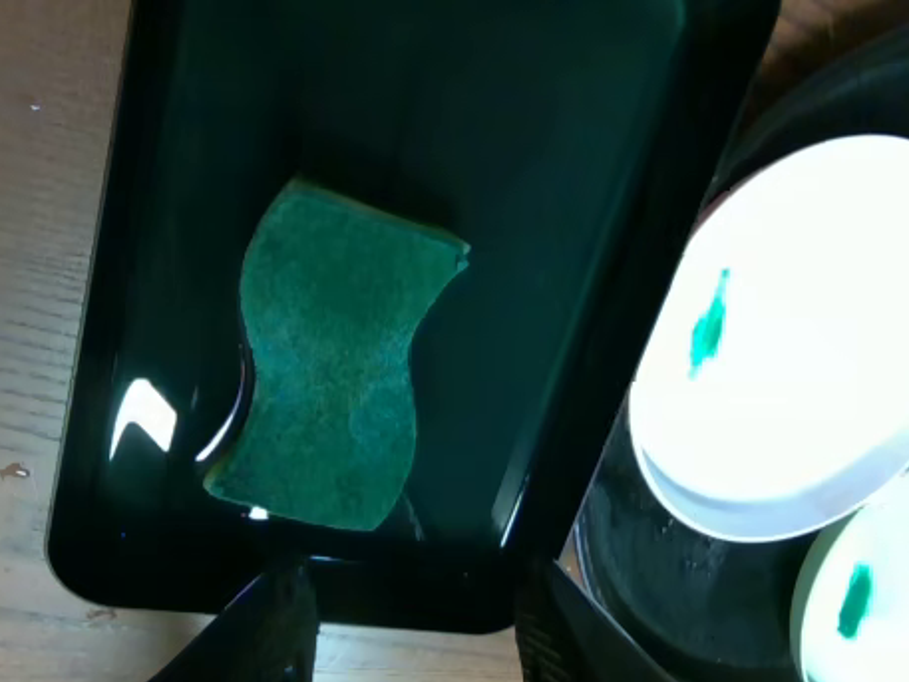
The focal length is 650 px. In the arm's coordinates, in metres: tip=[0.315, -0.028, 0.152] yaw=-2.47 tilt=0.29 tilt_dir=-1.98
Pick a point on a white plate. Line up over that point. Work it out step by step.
White plate: pixel (830, 337)
Where the gripper would land: (312, 337)
Gap right in the image ≈ 0.239 m
Gap up in the image ≈ -0.019 m
Image right, in the arm's axes = (cos(yaw), sin(yaw)) = (cos(-2.47), sin(-2.47)) = (-0.783, -0.622)
Image up, in the arm's axes = (-sin(yaw), cos(yaw)) = (0.622, -0.783)
Move = gap right × image right + gap up × image up = 0.239 × (-0.783, -0.622) + (-0.019) × (0.622, -0.783) = (-0.199, -0.134) m
Goal = tip + move = (0.315, -0.028) + (-0.199, -0.134) = (0.116, -0.162) m
Length of the move = √((-0.199)² + (-0.134)²) = 0.240 m
Lined up before the move (within 0.02 m)? 0.240 ≥ 0.02, so no
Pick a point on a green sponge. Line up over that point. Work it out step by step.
Green sponge: pixel (335, 358)
Where the gripper would land: (312, 337)
Gap right in the image ≈ 0.008 m
Gap up in the image ≈ -0.008 m
Image right, in the arm's axes = (cos(yaw), sin(yaw)) = (cos(-2.47), sin(-2.47)) = (-0.783, -0.622)
Image up, in the arm's axes = (-sin(yaw), cos(yaw)) = (0.622, -0.783)
Move = gap right × image right + gap up × image up = 0.008 × (-0.783, -0.622) + (-0.008) × (0.622, -0.783) = (-0.011, 0.001) m
Goal = tip + move = (0.315, -0.028) + (-0.011, 0.001) = (0.304, -0.027) m
Length of the move = √((-0.011)² + 0.001²) = 0.011 m
Lined up before the move (within 0.02 m)? 0.011 < 0.02, so yes
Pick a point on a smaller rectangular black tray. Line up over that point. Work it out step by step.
Smaller rectangular black tray: pixel (174, 241)
Where the gripper would land: (312, 337)
Gap right in the image ≈ -0.043 m
Gap up in the image ≈ 0.029 m
Image right, in the arm's axes = (cos(yaw), sin(yaw)) = (cos(-2.47), sin(-2.47)) = (-0.783, -0.622)
Image up, in the arm's axes = (-sin(yaw), cos(yaw)) = (0.622, -0.783)
Move = gap right × image right + gap up × image up = -0.043 × (-0.783, -0.622) + 0.029 × (0.622, -0.783) = (0.052, 0.004) m
Goal = tip + move = (0.315, -0.028) + (0.052, 0.004) = (0.367, -0.024) m
Length of the move = √(0.052² + 0.004²) = 0.052 m
Lined up before the move (within 0.02 m)? 0.052 ≥ 0.02, so no
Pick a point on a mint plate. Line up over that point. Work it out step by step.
Mint plate: pixel (888, 599)
Where the gripper would land: (312, 337)
Gap right in the image ≈ 0.315 m
Gap up in the image ≈ -0.175 m
Image right, in the arm's axes = (cos(yaw), sin(yaw)) = (cos(-2.47), sin(-2.47)) = (-0.783, -0.622)
Image up, in the arm's axes = (-sin(yaw), cos(yaw)) = (0.622, -0.783)
Move = gap right × image right + gap up × image up = 0.315 × (-0.783, -0.622) + (-0.175) × (0.622, -0.783) = (-0.355, -0.059) m
Goal = tip + move = (0.315, -0.028) + (-0.355, -0.059) = (-0.040, -0.087) m
Length of the move = √((-0.355)² + (-0.059)²) = 0.360 m
Lined up before the move (within 0.02 m)? 0.360 ≥ 0.02, so no
